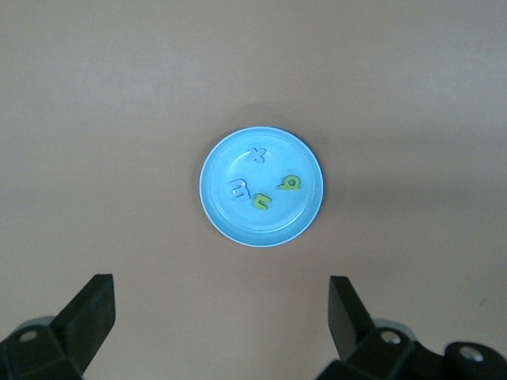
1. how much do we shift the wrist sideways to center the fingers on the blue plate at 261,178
Estimate: 0.038m right.
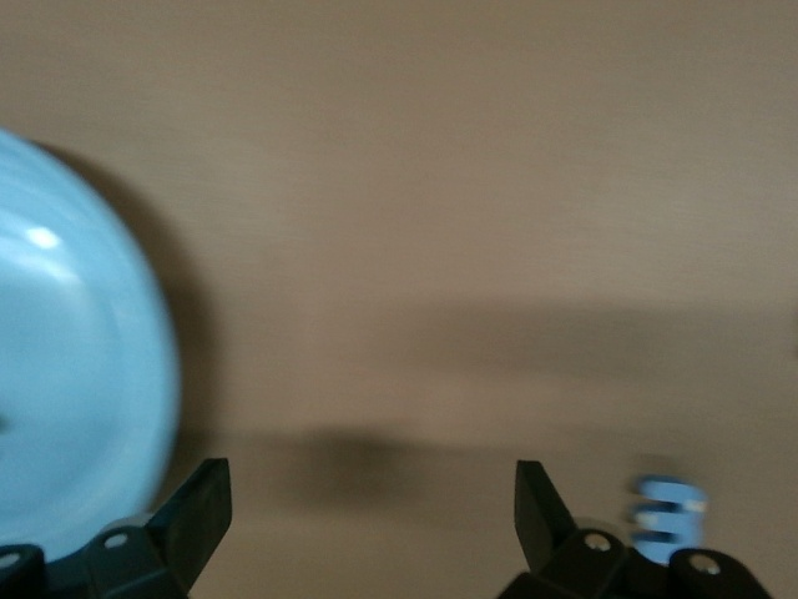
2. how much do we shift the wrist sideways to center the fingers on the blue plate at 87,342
Estimate: 0.121m left.
